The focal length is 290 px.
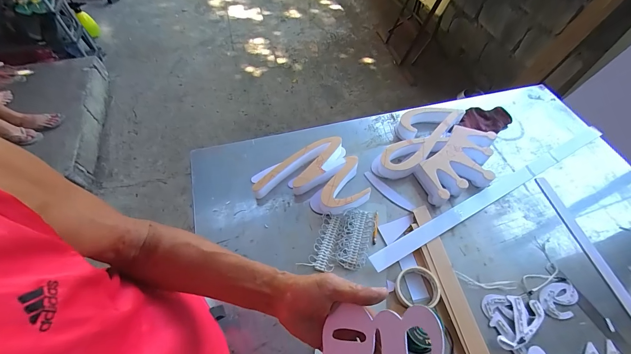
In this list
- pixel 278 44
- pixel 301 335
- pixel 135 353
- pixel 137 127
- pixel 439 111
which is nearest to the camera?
pixel 135 353

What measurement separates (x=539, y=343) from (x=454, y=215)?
29.7cm

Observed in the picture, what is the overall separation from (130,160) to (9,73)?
3.090ft

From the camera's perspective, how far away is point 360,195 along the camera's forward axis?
2.334ft

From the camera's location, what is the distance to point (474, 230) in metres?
0.719

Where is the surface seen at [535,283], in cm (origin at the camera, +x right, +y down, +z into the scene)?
(49.2, 24.0, 64.6)

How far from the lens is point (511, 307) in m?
0.614

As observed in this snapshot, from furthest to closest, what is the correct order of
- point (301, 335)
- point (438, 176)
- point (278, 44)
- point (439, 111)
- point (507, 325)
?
1. point (278, 44)
2. point (439, 111)
3. point (438, 176)
4. point (507, 325)
5. point (301, 335)

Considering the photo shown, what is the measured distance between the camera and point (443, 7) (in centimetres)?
206.3

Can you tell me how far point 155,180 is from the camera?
1.662 meters

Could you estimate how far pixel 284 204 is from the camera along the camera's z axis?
0.744 m

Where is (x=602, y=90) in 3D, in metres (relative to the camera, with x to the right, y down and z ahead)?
(1.324, -0.401, 1.331)

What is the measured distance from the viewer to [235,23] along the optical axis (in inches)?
98.07

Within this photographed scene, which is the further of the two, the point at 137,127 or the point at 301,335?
the point at 137,127

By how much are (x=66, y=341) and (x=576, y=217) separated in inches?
40.09

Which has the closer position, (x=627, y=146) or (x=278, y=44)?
(x=627, y=146)

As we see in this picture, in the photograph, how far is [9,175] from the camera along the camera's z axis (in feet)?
0.696

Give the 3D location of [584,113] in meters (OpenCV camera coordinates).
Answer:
(1.296, -0.306, 1.386)

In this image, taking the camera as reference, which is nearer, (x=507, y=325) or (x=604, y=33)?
(x=507, y=325)

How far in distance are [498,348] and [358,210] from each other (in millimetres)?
397

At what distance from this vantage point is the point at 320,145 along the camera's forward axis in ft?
2.609

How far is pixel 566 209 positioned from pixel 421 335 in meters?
0.755

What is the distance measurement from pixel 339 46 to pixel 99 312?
2747mm
